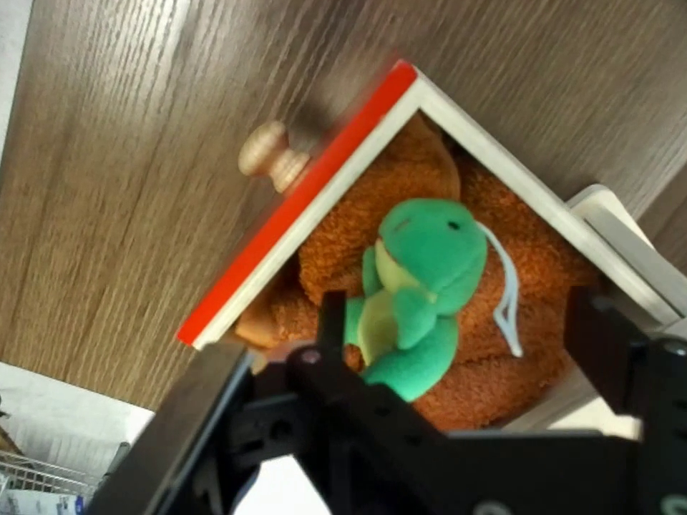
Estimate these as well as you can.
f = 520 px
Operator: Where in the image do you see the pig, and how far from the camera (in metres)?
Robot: There isn't a pig in this view.
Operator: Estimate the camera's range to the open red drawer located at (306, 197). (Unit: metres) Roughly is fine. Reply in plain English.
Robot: Roughly 0.15 m from the viewpoint.
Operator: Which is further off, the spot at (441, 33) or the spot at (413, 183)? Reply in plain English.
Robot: The spot at (441, 33) is farther.
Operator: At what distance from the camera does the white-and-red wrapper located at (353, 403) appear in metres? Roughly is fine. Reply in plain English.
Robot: I don't see any white-and-red wrapper in this image.
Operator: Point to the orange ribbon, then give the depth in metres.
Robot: I can't answer that: there isn't an orange ribbon in the photo.
